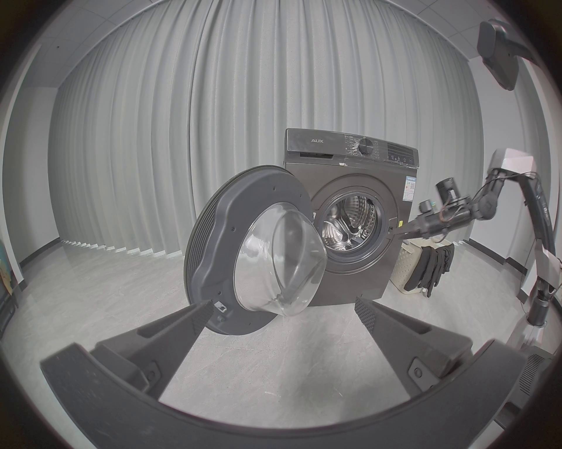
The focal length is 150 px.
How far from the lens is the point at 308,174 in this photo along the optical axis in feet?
1.730

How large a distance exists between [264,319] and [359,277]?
534 millimetres

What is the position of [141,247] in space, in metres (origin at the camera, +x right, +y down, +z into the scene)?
(-1.334, 0.221, 1.131)

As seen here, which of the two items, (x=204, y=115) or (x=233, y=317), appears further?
(x=204, y=115)

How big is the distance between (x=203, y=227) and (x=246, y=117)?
0.948 meters

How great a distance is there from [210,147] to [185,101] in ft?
1.319

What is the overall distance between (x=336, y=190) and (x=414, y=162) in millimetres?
384

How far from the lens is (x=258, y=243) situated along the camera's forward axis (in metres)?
0.284

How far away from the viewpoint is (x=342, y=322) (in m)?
0.648

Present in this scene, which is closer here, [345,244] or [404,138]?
[345,244]

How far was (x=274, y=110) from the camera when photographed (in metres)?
0.851

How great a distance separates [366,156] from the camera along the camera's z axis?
488 mm

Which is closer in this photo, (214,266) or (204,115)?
(214,266)

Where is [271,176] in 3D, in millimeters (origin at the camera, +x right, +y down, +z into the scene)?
(-19, -100, 307)

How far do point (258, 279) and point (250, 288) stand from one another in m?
0.026

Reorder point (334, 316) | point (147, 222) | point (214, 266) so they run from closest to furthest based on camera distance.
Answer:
1. point (214, 266)
2. point (334, 316)
3. point (147, 222)

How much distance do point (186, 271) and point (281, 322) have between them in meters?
0.626

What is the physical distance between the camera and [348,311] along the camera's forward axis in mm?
710

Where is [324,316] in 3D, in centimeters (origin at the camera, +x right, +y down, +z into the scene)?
(22.5, 47.7, 69.5)

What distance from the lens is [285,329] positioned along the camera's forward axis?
636 millimetres

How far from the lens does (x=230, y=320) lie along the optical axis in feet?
0.924

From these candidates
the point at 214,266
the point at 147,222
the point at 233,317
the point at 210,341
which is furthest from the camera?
the point at 147,222

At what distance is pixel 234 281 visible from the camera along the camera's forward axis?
278 millimetres
